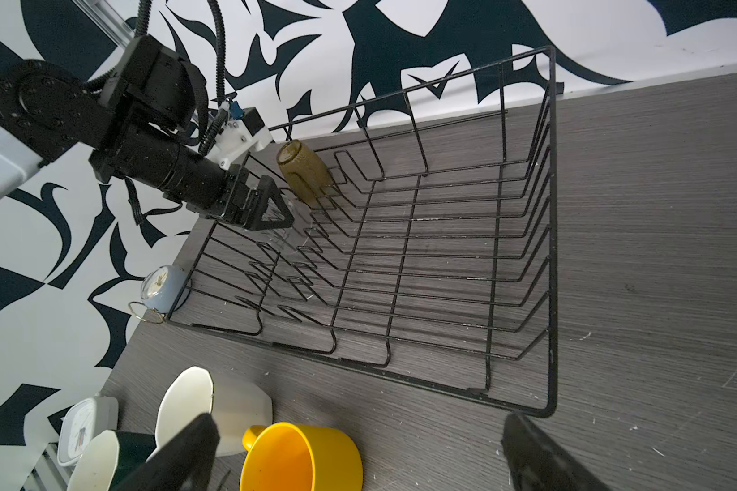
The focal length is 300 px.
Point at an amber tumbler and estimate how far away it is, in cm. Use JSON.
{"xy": [305, 173], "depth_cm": 48.3}
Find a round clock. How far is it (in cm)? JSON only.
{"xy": [162, 287], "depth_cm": 57.7}
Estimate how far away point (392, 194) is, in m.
0.479
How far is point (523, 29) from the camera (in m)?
0.403
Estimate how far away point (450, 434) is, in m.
0.297
